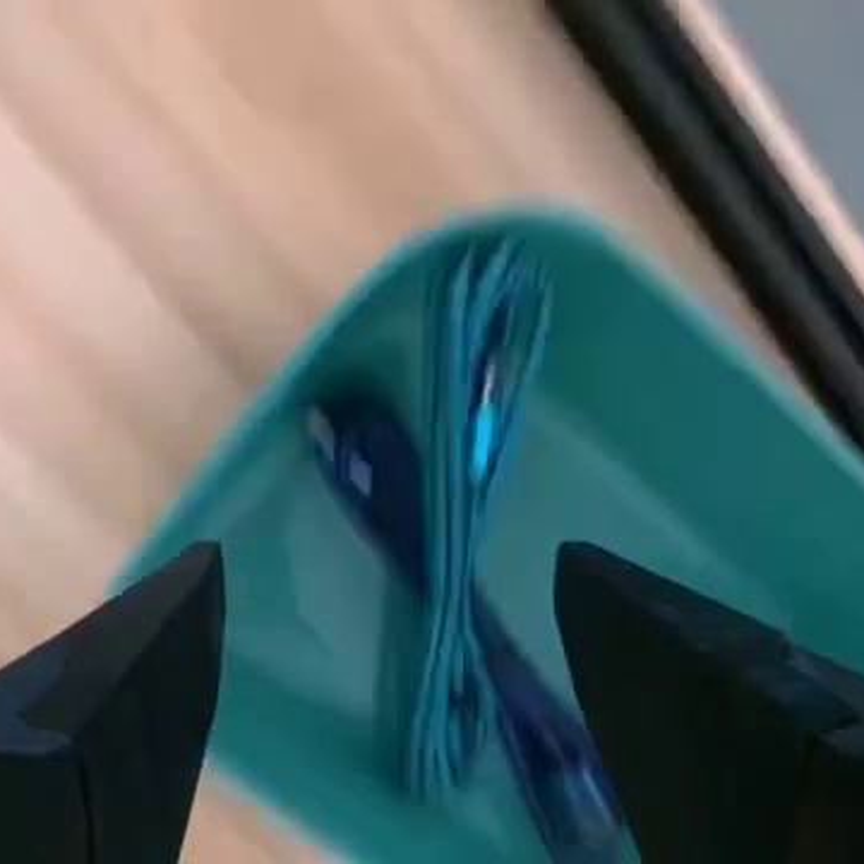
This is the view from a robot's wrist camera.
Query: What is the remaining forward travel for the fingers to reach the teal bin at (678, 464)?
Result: approximately 10.6 cm
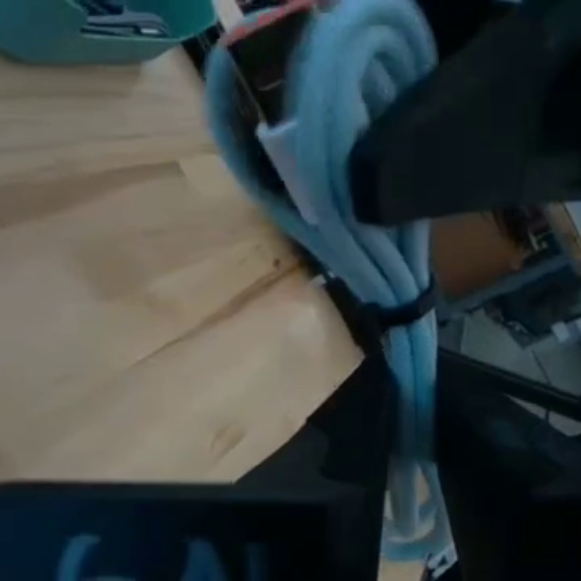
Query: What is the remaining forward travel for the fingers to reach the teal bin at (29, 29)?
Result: approximately 29.0 cm
